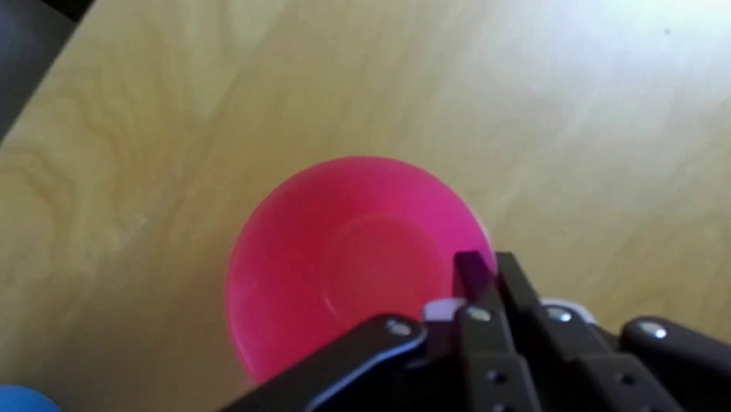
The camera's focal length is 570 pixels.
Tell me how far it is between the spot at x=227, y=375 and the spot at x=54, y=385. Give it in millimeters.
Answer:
78 mm.
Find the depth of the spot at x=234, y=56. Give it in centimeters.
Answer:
26.0 cm.
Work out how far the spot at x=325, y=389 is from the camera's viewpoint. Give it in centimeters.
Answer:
9.9 cm.
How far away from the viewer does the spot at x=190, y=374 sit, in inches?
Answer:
10.5 in.
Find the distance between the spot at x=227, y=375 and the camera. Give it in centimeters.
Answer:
26.9 cm.
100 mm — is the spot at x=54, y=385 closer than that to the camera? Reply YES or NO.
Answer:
NO.
